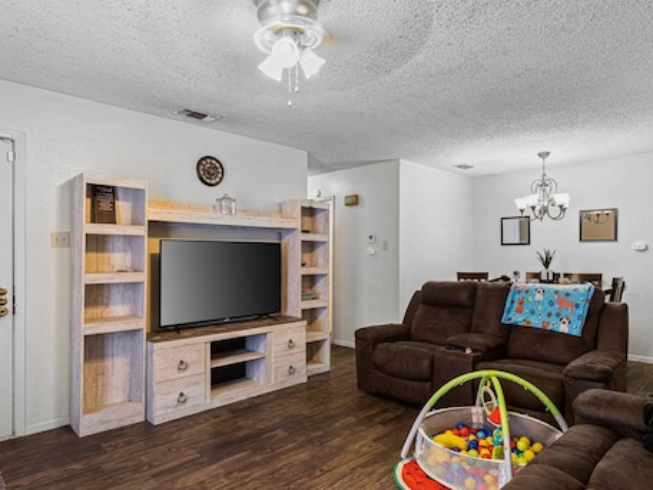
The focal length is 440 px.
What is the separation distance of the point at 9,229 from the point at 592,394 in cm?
384

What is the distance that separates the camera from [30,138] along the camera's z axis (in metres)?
3.24

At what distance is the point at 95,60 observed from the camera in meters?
2.82

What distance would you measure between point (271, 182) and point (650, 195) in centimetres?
451

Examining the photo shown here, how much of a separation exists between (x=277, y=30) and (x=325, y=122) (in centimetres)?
199

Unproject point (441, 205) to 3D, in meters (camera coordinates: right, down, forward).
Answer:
(1.68, -0.57, 6.40)

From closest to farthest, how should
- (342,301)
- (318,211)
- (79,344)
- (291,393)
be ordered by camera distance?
(79,344), (291,393), (318,211), (342,301)

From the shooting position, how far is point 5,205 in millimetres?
3110

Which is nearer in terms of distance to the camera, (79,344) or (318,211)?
(79,344)

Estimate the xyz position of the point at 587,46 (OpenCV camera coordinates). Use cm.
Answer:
(154, -117, 261)

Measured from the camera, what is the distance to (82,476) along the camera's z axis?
2.54 metres

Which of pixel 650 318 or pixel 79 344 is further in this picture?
pixel 650 318

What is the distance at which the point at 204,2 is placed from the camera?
214 centimetres

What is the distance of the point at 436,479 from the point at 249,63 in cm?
258

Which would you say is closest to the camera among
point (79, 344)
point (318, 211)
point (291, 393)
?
point (79, 344)

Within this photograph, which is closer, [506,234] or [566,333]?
[566,333]

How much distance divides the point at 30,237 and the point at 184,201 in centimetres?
125

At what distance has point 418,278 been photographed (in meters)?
5.93

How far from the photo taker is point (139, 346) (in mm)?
3442

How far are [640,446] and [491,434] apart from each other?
81cm

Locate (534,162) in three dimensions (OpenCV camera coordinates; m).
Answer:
(2.76, -1.09, 5.82)

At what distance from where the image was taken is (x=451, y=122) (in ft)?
13.6

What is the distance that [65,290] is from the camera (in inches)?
132
